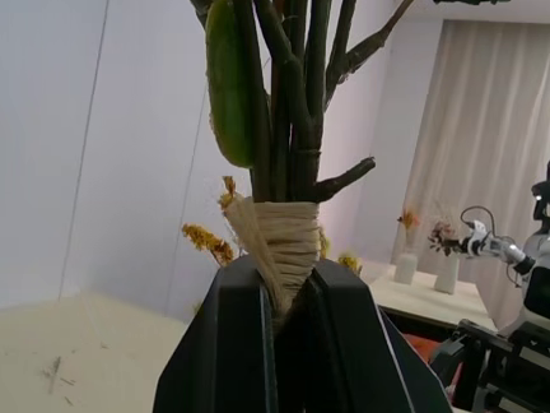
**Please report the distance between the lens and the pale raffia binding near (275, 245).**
3.3 in

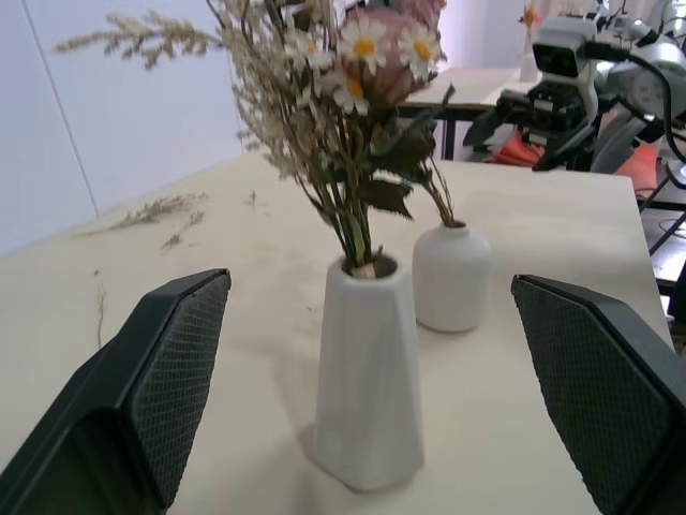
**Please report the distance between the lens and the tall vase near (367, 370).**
8.1 in

